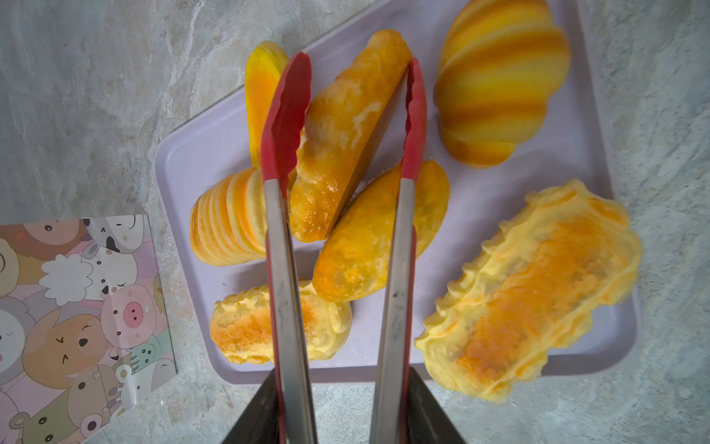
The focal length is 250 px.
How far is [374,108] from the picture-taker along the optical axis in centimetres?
14.0

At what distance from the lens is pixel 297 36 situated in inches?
8.46

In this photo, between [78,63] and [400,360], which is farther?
[78,63]

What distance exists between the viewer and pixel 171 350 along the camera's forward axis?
34.2cm

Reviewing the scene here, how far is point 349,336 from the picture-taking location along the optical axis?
9.30 inches

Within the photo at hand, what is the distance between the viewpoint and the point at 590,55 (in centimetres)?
14.5

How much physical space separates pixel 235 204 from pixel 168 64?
219 mm

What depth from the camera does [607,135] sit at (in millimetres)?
145

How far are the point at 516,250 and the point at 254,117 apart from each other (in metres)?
0.202

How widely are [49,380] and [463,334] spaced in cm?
36.6

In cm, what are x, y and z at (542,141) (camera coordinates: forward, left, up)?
(16.5, -13.3, 6.1)

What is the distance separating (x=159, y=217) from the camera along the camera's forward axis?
31.0cm

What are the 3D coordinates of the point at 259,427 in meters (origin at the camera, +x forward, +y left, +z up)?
(0.065, 0.021, -0.045)

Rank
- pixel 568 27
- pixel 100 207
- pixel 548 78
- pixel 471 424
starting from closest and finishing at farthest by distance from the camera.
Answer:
pixel 548 78, pixel 568 27, pixel 471 424, pixel 100 207

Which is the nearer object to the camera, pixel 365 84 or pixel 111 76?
pixel 365 84

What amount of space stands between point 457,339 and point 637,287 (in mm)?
114

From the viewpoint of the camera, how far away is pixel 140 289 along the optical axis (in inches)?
12.30

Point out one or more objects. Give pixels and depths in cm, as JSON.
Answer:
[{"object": "striped bun", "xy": [499, 80], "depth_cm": 13.1}, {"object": "half-moon pastry", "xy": [345, 135], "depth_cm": 13.8}]
